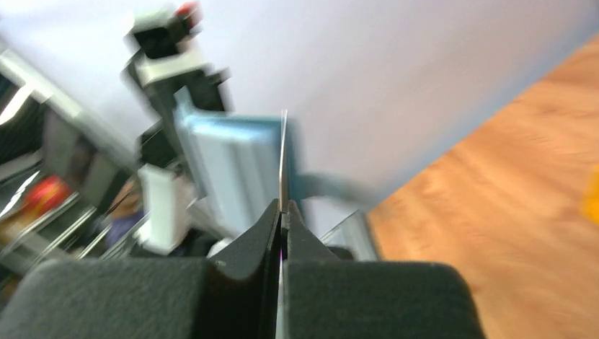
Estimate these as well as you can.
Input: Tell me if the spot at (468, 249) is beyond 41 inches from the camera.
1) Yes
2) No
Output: 2) No
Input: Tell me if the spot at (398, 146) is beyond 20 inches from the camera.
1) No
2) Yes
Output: 2) Yes
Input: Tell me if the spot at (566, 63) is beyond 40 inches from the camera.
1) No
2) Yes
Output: 1) No
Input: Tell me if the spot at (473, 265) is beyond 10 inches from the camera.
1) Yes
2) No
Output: 1) Yes
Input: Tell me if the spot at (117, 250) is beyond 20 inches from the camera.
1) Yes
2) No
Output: 1) Yes
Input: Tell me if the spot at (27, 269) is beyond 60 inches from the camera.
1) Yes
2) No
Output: 1) Yes
